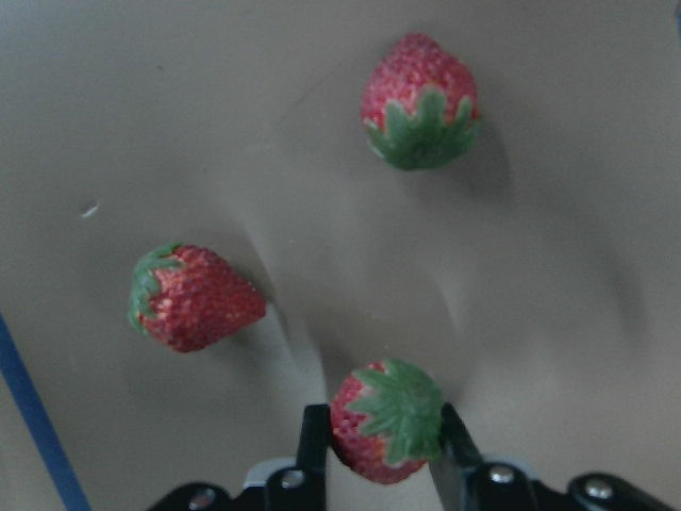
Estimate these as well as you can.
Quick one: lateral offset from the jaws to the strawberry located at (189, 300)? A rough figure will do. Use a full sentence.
Laterally, the strawberry located at (189, 300) lies away from the gripper tips by 0.05 meters to the left.

